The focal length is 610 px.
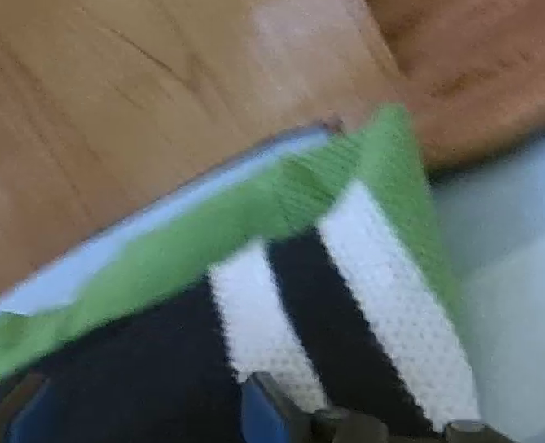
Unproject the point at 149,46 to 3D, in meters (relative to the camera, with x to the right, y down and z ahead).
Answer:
(-0.066, -0.098, 0.324)

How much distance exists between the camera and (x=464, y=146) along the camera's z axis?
0.22 metres

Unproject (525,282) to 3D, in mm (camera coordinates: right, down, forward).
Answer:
(71, 16, 160)

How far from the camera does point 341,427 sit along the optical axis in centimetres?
9.2

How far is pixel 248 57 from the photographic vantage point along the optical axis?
32.8 cm

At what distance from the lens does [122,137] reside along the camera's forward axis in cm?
35.6

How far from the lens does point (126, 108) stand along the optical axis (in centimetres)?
34.5

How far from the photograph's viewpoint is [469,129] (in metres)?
0.22

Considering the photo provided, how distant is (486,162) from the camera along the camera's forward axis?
0.21 metres

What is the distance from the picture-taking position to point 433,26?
0.973 feet

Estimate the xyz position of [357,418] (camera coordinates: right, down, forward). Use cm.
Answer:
(1.5, 3.2, 9.6)

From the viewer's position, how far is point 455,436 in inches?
3.48
